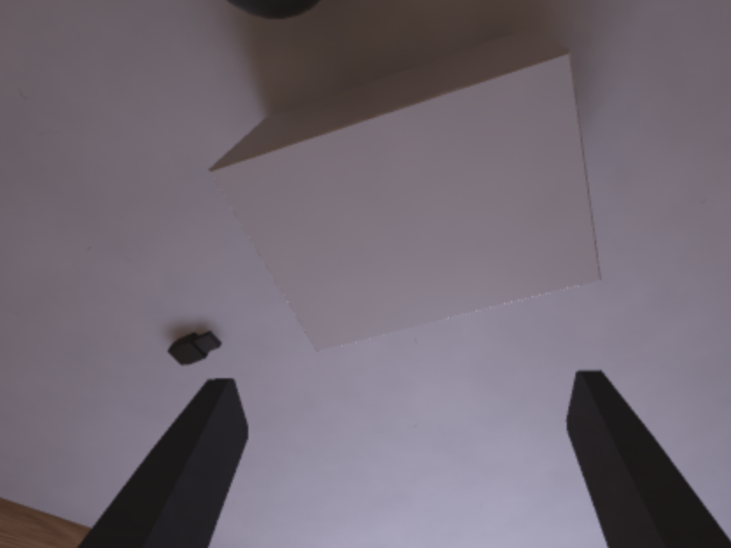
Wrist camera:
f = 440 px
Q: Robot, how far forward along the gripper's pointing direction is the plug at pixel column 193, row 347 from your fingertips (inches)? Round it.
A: about 6 inches
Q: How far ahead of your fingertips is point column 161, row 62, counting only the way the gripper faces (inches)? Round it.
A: about 6 inches
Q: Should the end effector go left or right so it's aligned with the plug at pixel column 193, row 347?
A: left
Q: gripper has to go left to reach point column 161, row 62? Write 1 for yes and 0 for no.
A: 1
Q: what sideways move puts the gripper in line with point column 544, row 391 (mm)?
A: 96 millimeters to the right
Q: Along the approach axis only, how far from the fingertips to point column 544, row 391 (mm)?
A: about 164 millimeters
